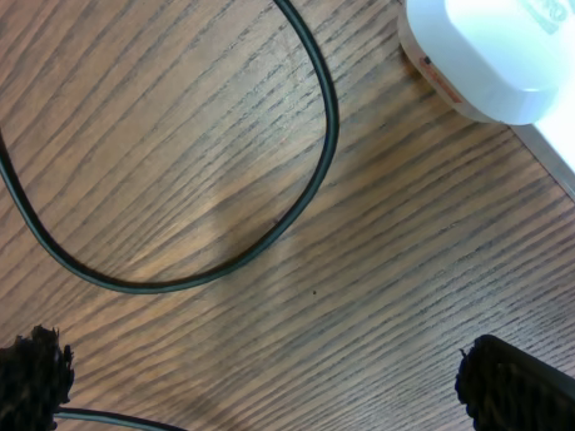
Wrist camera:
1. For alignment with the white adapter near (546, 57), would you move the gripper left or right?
right
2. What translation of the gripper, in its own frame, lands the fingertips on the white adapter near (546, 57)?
right 2.5 in, up 2.5 in, forward 1.1 in
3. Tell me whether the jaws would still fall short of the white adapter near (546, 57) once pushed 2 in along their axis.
no
